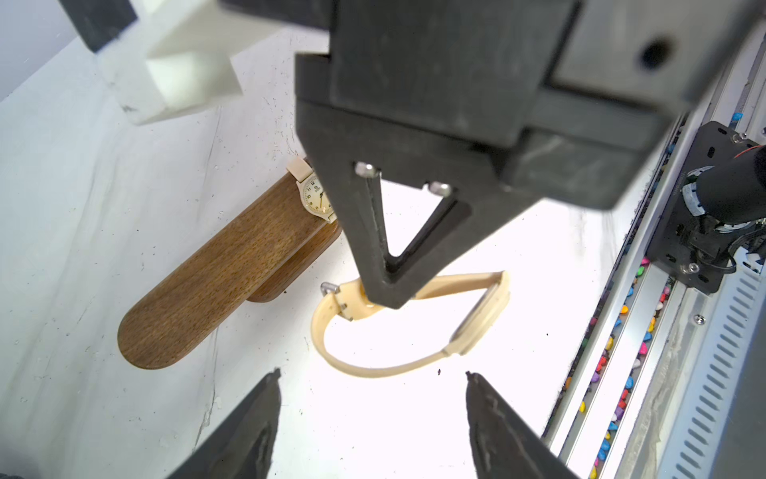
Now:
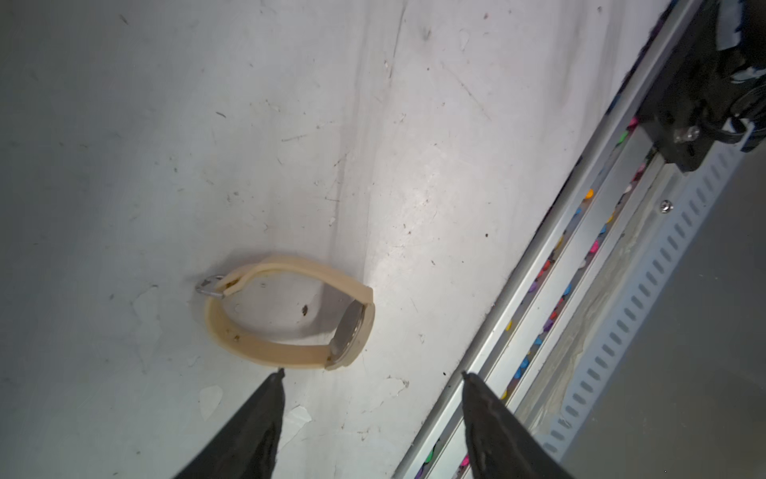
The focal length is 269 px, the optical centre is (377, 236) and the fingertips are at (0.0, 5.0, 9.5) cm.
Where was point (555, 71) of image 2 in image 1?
[571, 237]
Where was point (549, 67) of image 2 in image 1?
[567, 237]
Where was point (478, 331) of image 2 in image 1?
[554, 408]
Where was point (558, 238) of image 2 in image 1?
[607, 341]
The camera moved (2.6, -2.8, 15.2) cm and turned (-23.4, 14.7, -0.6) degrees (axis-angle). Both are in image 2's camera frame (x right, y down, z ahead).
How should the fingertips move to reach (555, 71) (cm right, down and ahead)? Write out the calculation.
In image 1: (571, 237)
Lens distortion: small
Corrected for the turn = (571, 237) rotated by (23.4, -14.7, 0.6) degrees = (491, 130)
Disparity in x = 491 - 555 = -64 px
Pixels from centre = 491 - 377 = 114 px
Depth = (focal length × move right - pixels from centre × move ahead) / disparity = (269 × 2.6 - 114 × 15.2) / (-64) = (699.4 - 1732.8) / (-64) = -1033.4 / (-64) = 16.1 cm
Right of the camera ≈ 10.8 cm
Down from the camera ≈ -9.3 cm
Offset = (right, down, depth) - fingertips = (10.8, -9.3, 16.1) - (0.0, 5.0, 9.5) = (10.8, -14.3, 6.6) cm
Between the fingers? no
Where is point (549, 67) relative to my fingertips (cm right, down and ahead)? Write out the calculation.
In image 1: (567, 237)
Lens distortion: small, but non-square pixels can throw off triangulation
Depth by eye ≈ 16.6 cm
Right of the camera ≈ 10.7 cm
Down from the camera ≈ -9.8 cm
Offset = (right, down, depth) - fingertips = (10.7, -9.8, 16.6) - (0.0, 5.0, 9.5) = (10.7, -14.8, 7.1) cm
Between the fingers? no
